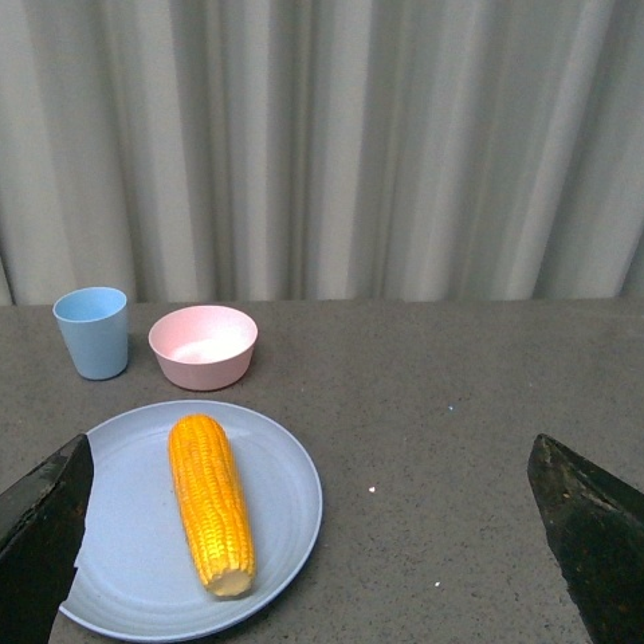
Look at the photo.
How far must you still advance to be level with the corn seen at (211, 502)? It's 19.0 centimeters.
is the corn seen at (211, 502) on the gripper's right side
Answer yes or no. no
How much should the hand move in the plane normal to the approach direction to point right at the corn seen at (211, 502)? Shift 4.0 centimeters left and 22.7 centimeters down.
